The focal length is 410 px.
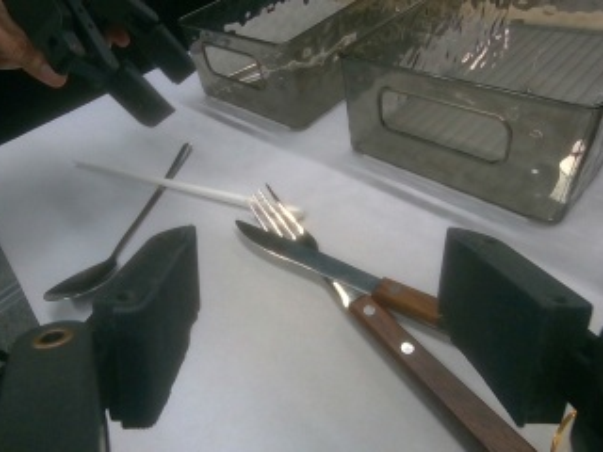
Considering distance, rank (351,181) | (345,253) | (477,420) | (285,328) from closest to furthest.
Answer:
1. (477,420)
2. (285,328)
3. (345,253)
4. (351,181)

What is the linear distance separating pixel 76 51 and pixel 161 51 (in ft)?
0.304

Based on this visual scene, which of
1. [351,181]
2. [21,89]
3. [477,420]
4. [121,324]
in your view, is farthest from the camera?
[21,89]

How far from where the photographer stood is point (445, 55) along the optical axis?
0.364 meters

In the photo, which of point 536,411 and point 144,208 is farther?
point 144,208

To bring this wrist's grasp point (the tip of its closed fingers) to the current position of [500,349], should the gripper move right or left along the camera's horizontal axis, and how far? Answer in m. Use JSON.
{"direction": "right", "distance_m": 0.035}

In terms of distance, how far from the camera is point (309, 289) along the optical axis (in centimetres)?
23.5

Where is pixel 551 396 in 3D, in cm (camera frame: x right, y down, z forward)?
(4.3, 3.0, 7.3)

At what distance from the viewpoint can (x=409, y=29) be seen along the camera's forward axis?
1.030ft

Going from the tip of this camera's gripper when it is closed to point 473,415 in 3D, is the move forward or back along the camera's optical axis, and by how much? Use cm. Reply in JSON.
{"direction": "forward", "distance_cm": 5.2}

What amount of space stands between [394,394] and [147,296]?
0.150 m

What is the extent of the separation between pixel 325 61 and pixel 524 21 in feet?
0.747

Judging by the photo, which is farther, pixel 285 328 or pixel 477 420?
pixel 285 328

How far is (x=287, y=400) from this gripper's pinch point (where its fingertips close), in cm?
11.0

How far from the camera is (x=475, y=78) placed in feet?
1.181

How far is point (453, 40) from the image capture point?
0.363 m

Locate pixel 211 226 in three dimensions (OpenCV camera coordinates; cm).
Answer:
(-6.3, 0.1, 28.6)

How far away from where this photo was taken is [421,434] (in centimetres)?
17.3

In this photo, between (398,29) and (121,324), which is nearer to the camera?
(121,324)

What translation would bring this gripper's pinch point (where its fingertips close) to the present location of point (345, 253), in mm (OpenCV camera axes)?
(23, 10, 137)

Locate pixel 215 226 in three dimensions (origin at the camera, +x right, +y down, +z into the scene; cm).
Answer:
(-6.0, 0.1, 28.6)

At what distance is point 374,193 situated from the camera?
28.3cm

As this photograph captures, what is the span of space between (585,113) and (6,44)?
0.323m

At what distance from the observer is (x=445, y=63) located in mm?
368

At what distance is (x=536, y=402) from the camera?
0.240 feet

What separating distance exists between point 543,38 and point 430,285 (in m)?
0.306
